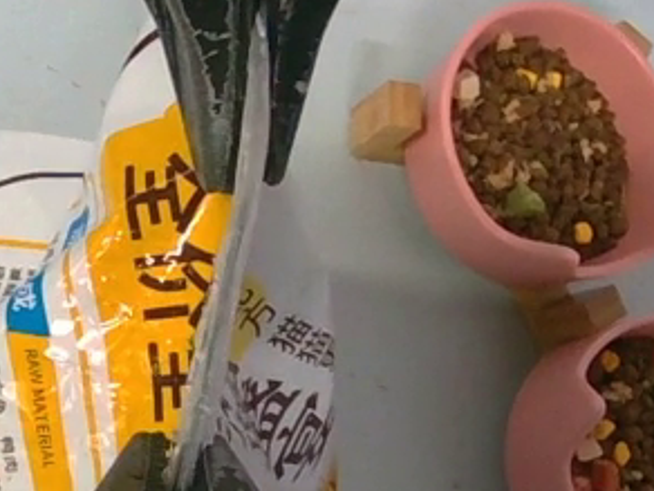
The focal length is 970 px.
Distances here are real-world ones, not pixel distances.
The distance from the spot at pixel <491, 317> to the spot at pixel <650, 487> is 0.104 meters.
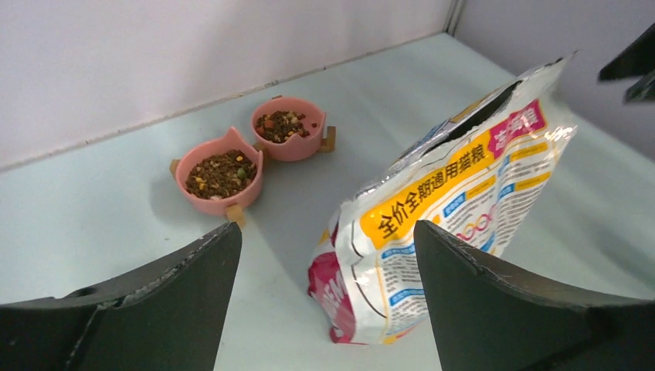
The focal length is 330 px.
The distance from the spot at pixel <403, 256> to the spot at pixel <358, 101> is 0.500 meters.
